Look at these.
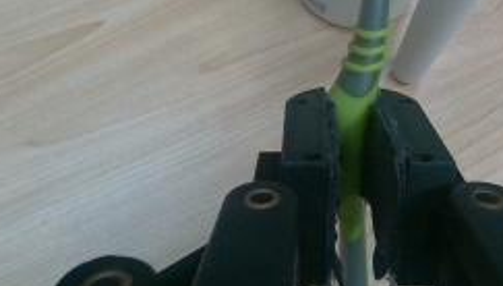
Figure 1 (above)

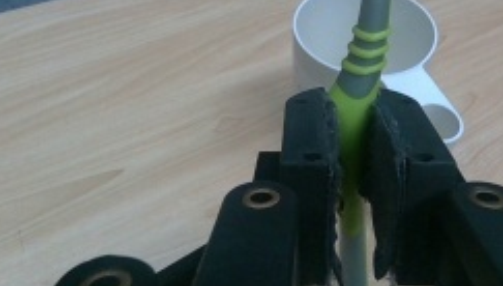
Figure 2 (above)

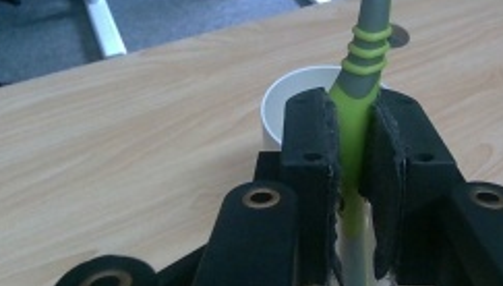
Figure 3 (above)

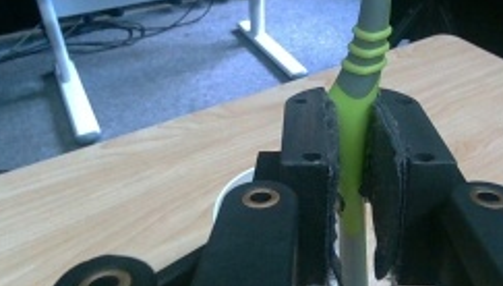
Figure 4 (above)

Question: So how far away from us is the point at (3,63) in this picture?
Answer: About 182.3 cm

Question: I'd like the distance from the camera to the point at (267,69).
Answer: About 169.8 cm

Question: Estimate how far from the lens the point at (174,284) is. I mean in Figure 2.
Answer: About 7.0 cm

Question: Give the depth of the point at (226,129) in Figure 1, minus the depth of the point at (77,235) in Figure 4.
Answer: -12.9 cm

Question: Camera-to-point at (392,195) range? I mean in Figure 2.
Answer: About 8.0 cm

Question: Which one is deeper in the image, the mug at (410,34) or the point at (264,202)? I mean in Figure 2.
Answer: The mug at (410,34)

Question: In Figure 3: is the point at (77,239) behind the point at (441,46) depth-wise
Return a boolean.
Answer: False

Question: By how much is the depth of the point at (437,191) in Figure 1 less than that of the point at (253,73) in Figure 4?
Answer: 159.7 cm

